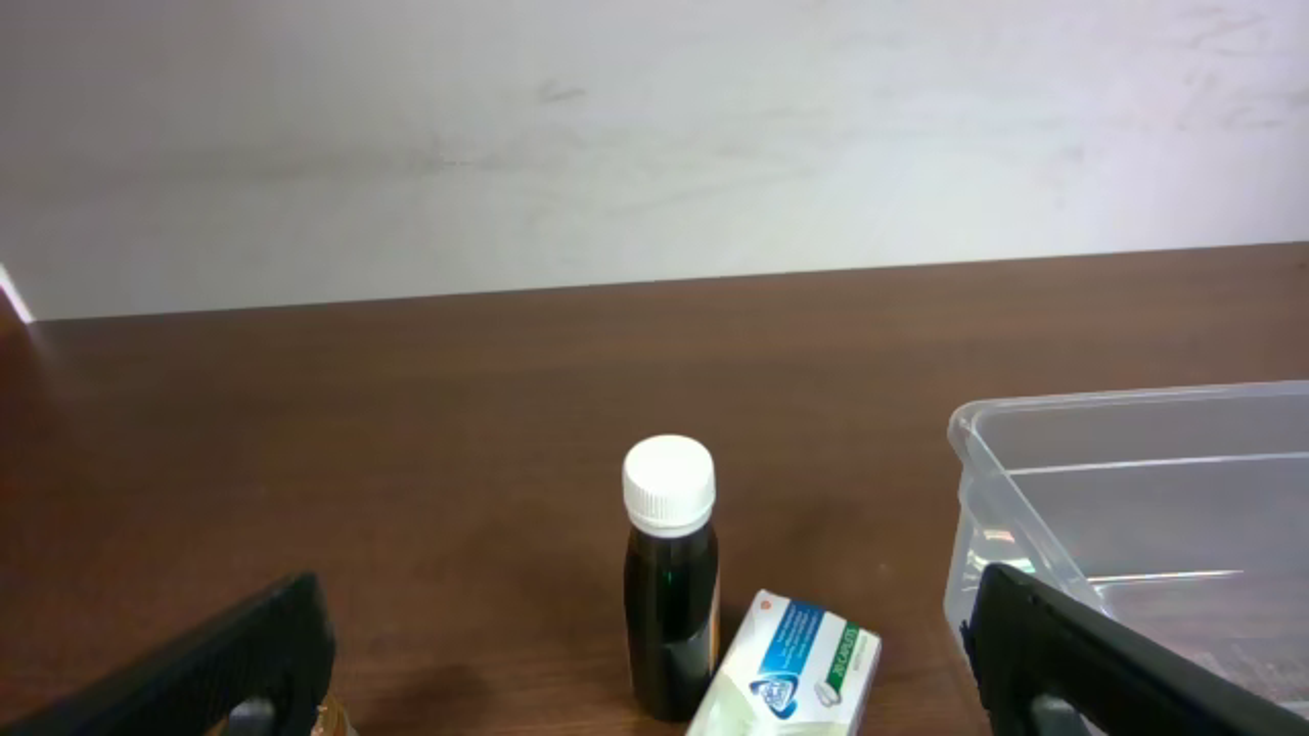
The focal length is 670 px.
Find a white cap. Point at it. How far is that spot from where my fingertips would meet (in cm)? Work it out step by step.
Where the fingertips would meet: at (649, 604), depth: about 9.5 cm
White cap: at (669, 463), depth: about 21.5 cm
Ahead = object depth - fingertip depth = 21.5 - 9.5 = 12.0 cm
Right of the fingertips: about 0.5 cm
Down from the fingertips: about -0.4 cm
Distance = sqrt(ahead^2 + right^2 + down^2) = sqrt(12.0^2 + 0.5^2 + (-0.4)^2) = 12.0 cm
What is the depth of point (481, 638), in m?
0.292
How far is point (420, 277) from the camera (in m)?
0.624
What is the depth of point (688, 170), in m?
0.590
